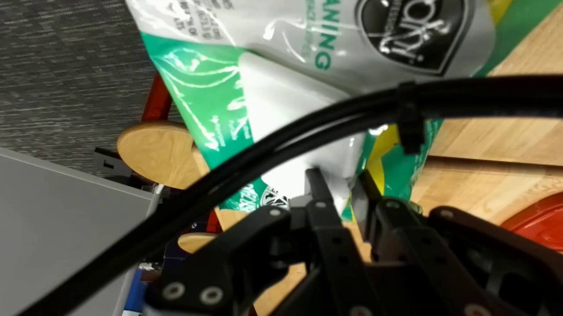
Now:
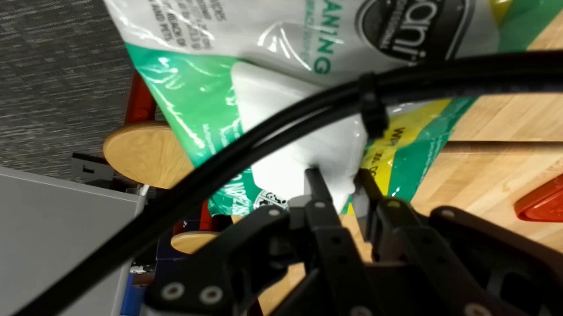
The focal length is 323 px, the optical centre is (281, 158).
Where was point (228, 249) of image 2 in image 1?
on the gripper
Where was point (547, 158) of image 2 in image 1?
[524, 180]
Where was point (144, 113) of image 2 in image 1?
[158, 113]
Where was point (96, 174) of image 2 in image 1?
[115, 169]
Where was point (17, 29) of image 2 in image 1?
[54, 27]
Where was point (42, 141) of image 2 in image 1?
[69, 134]
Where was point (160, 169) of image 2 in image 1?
[169, 168]
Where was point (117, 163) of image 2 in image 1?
[129, 158]
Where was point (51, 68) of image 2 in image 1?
[82, 65]
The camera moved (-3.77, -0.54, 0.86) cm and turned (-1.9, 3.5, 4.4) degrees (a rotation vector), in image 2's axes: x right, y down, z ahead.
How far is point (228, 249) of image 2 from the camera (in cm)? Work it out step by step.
In image 1: it moves with the camera, so can't triangulate
Depth ≈ 10.1 cm
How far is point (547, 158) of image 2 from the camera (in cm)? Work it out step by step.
In image 1: (524, 180)
Lens distortion: small
Without the rotation = (524, 180) rotated by (1.9, -3.5, -4.4) degrees = (495, 151)
Shift in x = 495 − 547 = -52 px
Pixels from centre = 495 − 281 = 214 px
Depth = (focal length × move right − pixels from centre × move ahead) ÷ shift = (323 × (-3.77) − 214 × 0.86) ÷ (-52) = (-1217.71 − 184.04) ÷ (-52) = -1401.75 ÷ (-52) = 27.0 cm
